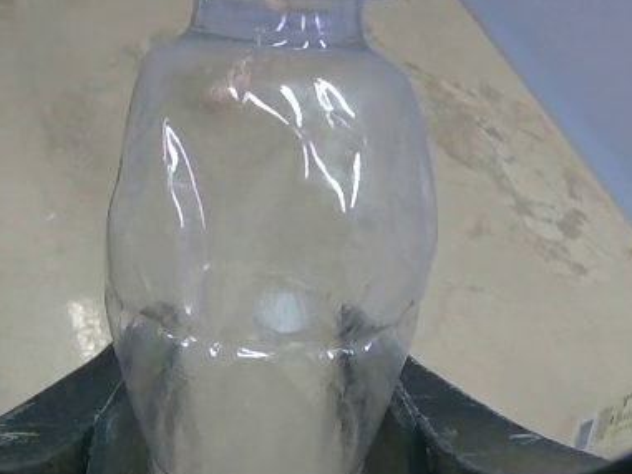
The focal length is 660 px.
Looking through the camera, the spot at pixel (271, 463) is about 9.7 centimetres away.
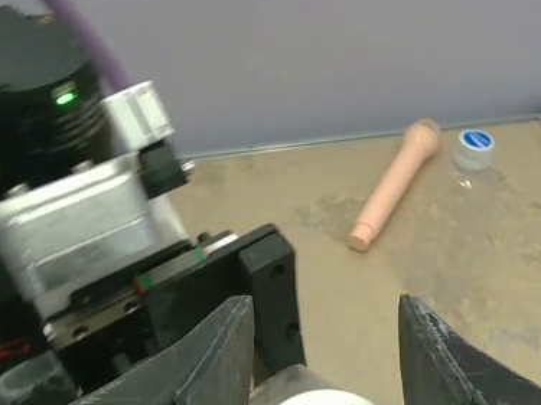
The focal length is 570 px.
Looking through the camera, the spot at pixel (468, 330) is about 57.0 centimetres away.
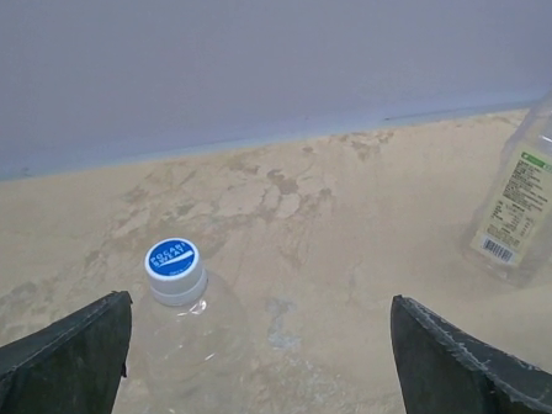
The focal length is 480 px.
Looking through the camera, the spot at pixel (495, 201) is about 44.6 centimetres away.
